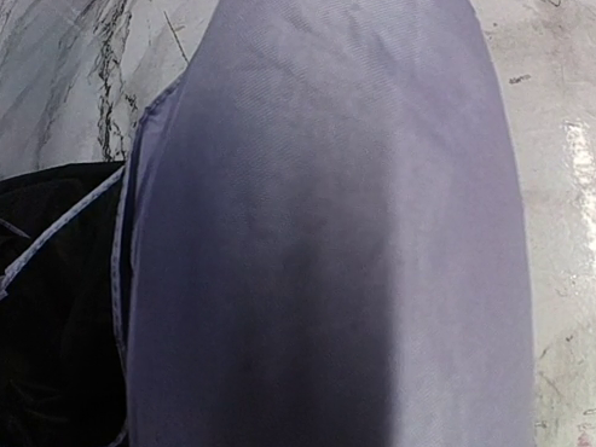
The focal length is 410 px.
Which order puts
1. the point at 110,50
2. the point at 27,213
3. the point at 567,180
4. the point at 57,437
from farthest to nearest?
the point at 110,50 > the point at 27,213 > the point at 57,437 > the point at 567,180

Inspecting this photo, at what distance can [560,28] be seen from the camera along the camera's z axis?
11.2 cm

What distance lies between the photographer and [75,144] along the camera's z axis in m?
0.169

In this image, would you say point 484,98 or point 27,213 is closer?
point 484,98

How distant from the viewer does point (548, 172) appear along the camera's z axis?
102 millimetres

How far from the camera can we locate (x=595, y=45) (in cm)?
10.6

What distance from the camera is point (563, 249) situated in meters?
0.095

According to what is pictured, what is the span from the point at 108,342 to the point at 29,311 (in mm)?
45

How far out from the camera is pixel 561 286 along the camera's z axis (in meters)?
0.093

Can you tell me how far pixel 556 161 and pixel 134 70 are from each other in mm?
172

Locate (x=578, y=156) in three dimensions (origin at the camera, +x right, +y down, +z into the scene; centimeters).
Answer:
(8.2, -2.1, 10.0)

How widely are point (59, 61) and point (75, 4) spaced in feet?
0.173

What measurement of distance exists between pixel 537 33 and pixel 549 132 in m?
0.041

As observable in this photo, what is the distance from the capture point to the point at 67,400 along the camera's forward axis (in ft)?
0.435

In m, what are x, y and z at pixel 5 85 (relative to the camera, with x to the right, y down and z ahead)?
(-0.200, -0.095, 0.220)

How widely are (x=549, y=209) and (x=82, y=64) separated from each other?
0.221m

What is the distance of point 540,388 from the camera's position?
8.7 cm

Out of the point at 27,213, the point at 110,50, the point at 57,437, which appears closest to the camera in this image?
the point at 57,437

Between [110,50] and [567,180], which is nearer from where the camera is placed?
[567,180]

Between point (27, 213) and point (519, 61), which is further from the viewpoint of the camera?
point (27, 213)

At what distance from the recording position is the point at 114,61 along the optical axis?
0.177m

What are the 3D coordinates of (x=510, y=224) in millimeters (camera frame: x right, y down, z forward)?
(56, 0, 98)
